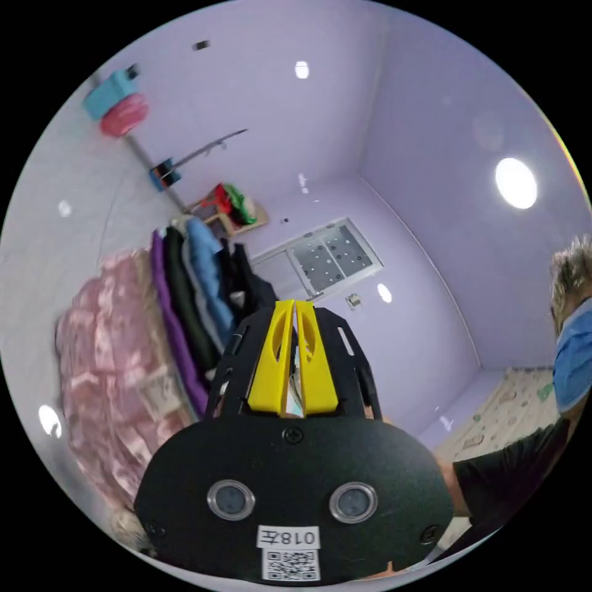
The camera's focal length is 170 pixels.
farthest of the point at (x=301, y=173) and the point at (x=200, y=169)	the point at (x=301, y=173)
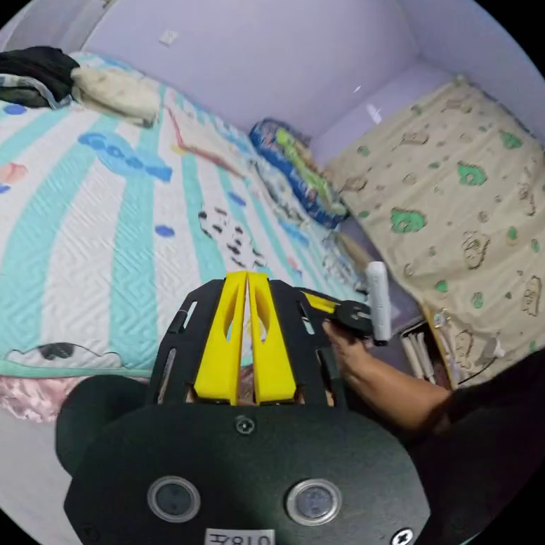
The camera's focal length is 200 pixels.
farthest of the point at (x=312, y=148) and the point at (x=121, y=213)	the point at (x=312, y=148)
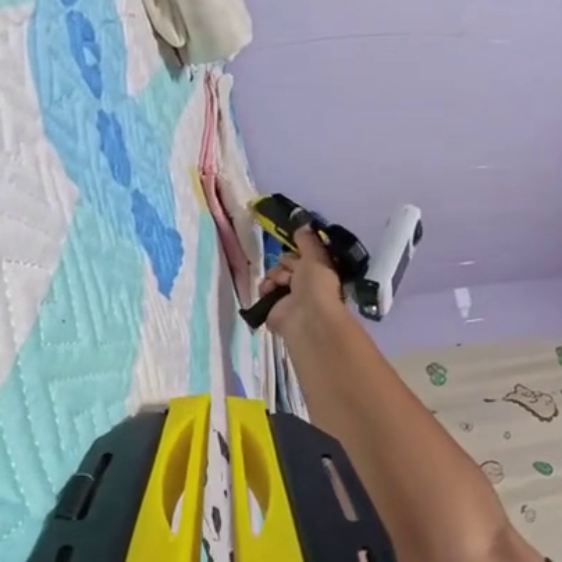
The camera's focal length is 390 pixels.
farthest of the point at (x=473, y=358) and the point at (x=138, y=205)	the point at (x=473, y=358)
